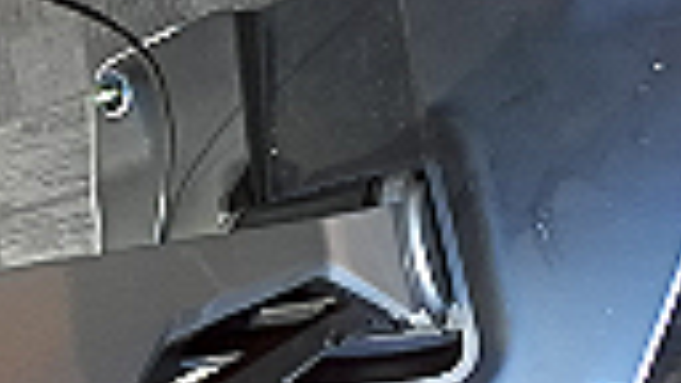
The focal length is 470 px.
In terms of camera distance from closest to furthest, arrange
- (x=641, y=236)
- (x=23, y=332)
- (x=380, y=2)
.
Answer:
(x=23, y=332), (x=641, y=236), (x=380, y=2)

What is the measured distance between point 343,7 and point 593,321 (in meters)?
0.402

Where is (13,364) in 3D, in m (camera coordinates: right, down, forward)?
(-0.076, 0.040, 0.112)

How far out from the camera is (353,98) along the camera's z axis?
488mm

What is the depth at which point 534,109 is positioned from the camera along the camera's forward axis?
0.383 metres

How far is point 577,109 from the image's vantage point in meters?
0.369

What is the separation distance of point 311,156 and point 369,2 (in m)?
0.183

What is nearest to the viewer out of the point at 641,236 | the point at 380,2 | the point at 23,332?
the point at 23,332

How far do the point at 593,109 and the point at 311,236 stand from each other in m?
0.266

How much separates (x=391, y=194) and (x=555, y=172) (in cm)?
14.3

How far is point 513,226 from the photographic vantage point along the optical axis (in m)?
0.381

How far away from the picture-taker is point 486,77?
1.324 ft

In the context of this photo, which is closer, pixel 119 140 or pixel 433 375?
pixel 433 375

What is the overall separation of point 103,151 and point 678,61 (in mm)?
604

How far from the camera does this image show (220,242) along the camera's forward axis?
183 mm

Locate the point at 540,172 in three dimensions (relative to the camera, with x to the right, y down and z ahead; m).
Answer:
(0.166, -0.016, 0.376)

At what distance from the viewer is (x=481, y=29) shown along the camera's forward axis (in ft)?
1.346

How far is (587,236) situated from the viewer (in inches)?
14.05

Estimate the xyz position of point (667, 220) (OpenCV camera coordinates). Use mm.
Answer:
(246, 22, 335)

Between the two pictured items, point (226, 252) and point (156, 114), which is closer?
point (226, 252)

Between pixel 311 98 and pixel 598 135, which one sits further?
pixel 311 98

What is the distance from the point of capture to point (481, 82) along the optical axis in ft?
1.329

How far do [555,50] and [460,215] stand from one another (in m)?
0.161
